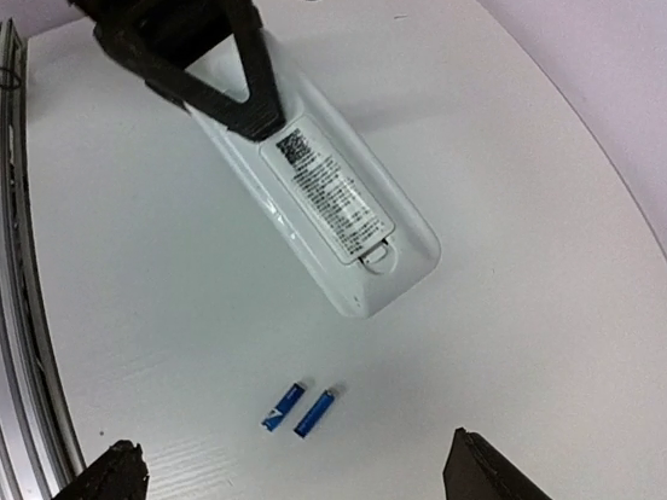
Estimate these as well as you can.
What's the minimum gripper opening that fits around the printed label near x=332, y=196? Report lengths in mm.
about 23 mm
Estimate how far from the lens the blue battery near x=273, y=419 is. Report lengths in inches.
about 11.9 in
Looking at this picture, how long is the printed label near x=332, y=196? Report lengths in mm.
about 54 mm
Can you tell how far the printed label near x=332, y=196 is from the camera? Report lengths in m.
about 0.152 m
